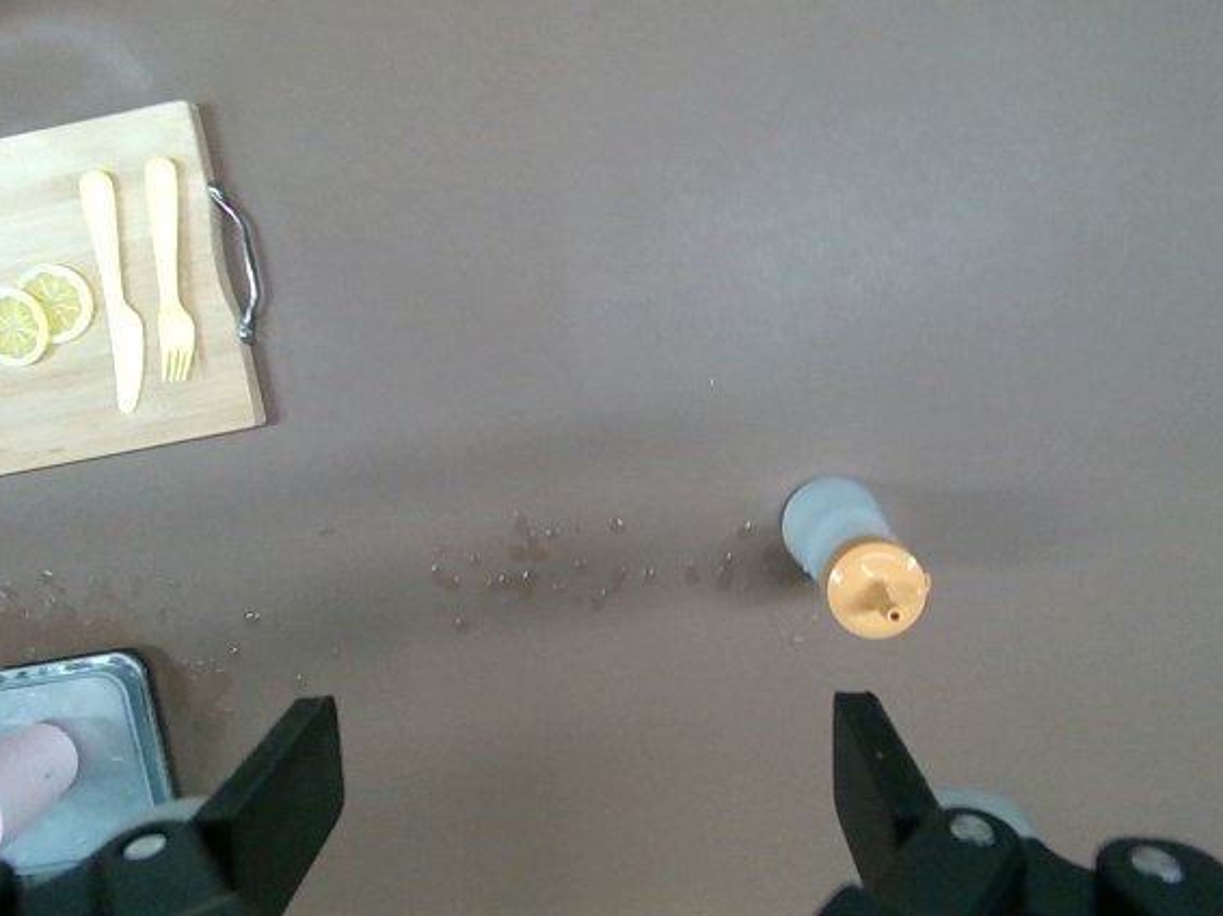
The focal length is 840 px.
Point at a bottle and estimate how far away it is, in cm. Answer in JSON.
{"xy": [839, 536], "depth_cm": 49.0}
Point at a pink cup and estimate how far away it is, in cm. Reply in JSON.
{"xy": [3, 785], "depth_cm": 54.0}
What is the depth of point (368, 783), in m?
0.645
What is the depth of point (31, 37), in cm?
61.4
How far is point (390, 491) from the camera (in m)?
0.624
